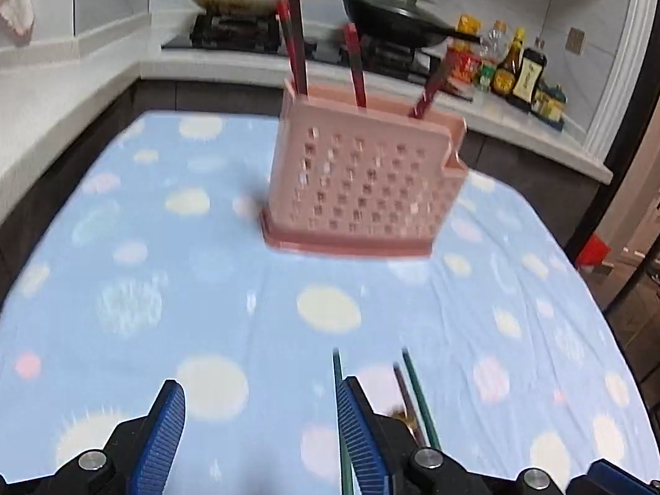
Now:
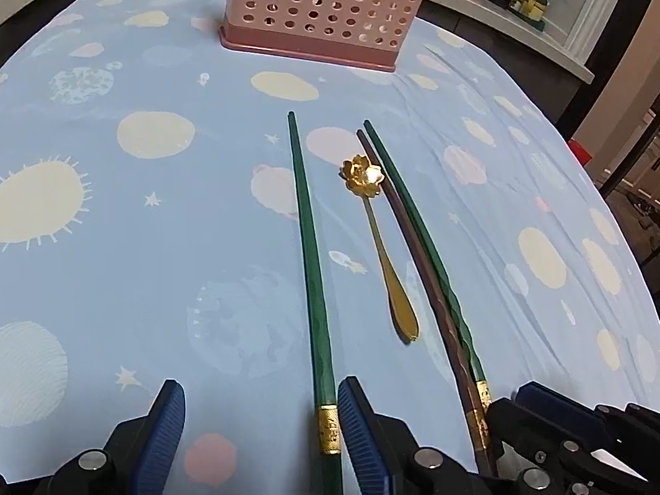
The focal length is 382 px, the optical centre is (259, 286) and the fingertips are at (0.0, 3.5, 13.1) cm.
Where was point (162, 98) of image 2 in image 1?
[212, 334]
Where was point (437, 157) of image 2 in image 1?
[465, 376]
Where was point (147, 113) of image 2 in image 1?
[200, 358]
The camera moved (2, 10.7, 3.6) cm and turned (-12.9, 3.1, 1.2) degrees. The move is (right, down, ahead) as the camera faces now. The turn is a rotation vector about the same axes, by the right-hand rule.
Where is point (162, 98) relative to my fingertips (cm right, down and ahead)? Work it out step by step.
Same point in image 1: (212, 334)
Lens distortion: too large to triangulate
Depth ≈ 24.0 cm
Right of the camera ≈ -6.8 cm
Down from the camera ≈ -13.2 cm
Offset = (right, down, depth) − fingertips = (-6.8, -13.2, 24.0) − (0.0, 3.5, 13.1) = (-6.8, -16.7, 10.9) cm
Between the fingers? no
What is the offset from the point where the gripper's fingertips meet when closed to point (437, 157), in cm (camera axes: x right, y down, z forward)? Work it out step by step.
Same point in image 1: (465, 376)
Lens distortion: too large to triangulate
Depth ≈ 25.9 cm
Right of the camera ≈ 13.7 cm
Down from the camera ≈ -9.9 cm
Offset = (right, down, depth) − fingertips = (13.7, -9.9, 25.9) − (0.0, 3.5, 13.1) = (13.7, -13.4, 12.8) cm
Between the fingers? no
